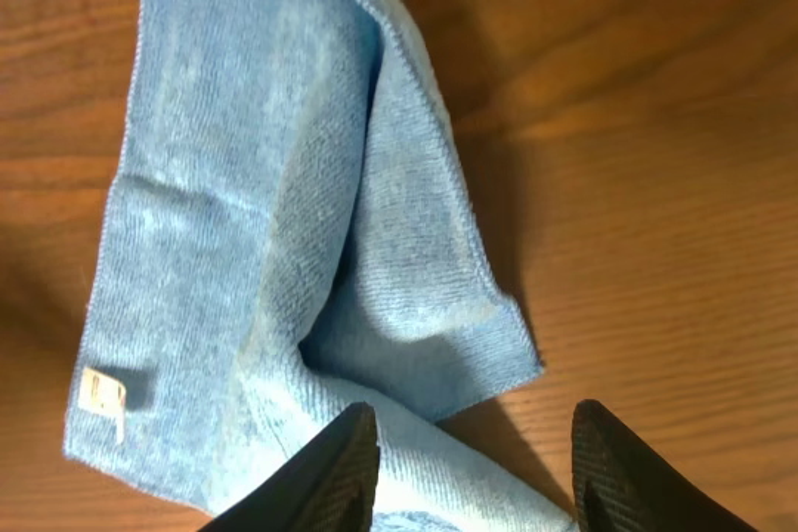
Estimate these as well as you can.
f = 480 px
1. How far is the white tag from me, looking through this camera? Reply in plain English.
Maybe 233 mm.
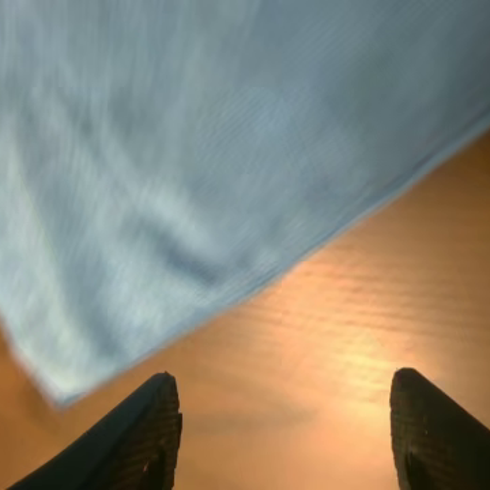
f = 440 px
2. How far is the cloth at (138, 144) from me, looking through this camera? Reply in plain English.
Maybe 184 mm.
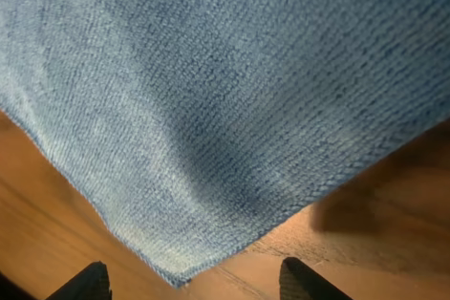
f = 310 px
3. How far is the cloth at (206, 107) from me, looking through this camera? Reply in plain English.
Maybe 98 mm.
